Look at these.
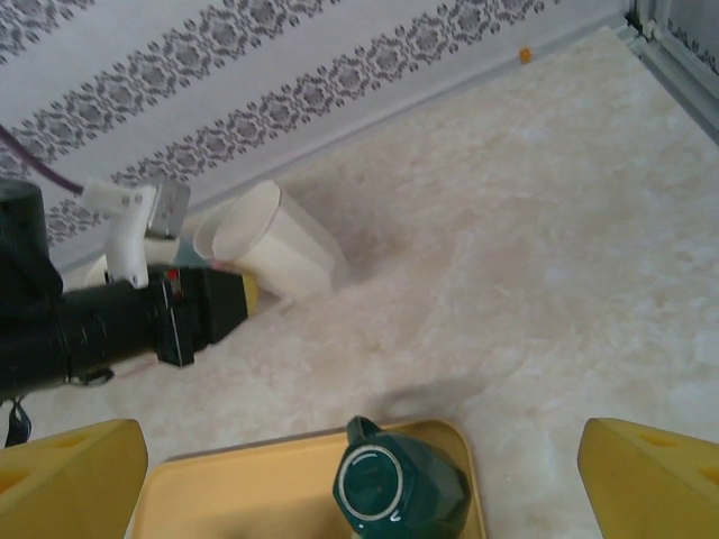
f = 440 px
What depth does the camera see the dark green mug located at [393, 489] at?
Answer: Roughly 28.6 cm
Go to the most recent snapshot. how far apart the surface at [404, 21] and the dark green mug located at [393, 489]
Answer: Roughly 56.1 cm
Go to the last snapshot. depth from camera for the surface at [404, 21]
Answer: Roughly 58.2 cm
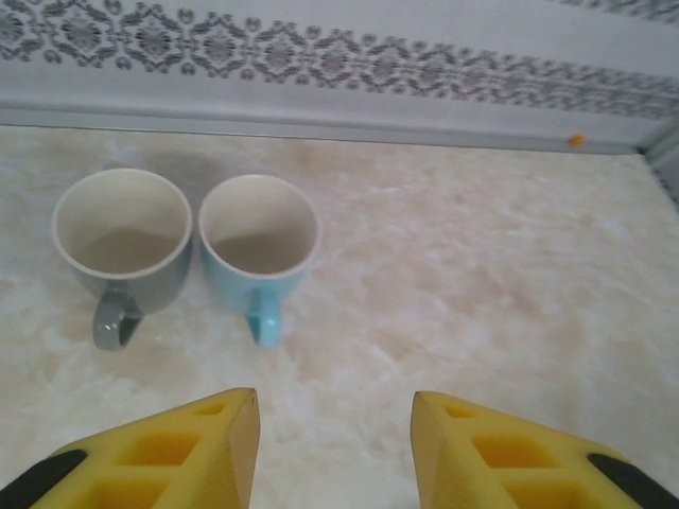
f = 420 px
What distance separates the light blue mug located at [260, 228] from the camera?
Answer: Roughly 33.0 cm
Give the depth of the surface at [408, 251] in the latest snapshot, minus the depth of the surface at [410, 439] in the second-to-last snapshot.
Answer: 11.5 cm
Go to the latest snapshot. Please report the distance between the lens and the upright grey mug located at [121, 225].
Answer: Roughly 30.7 cm
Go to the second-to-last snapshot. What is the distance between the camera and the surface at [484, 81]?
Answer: Roughly 63.8 cm
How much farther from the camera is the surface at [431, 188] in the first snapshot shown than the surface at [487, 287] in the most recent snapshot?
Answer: 11.8 cm
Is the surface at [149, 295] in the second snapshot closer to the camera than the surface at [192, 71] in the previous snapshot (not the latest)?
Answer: Yes
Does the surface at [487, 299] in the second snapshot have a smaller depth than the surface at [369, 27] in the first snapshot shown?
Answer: Yes
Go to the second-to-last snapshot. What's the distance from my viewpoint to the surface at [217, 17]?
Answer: Roughly 55.4 cm
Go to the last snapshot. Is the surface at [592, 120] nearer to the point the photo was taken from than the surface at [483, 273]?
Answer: No
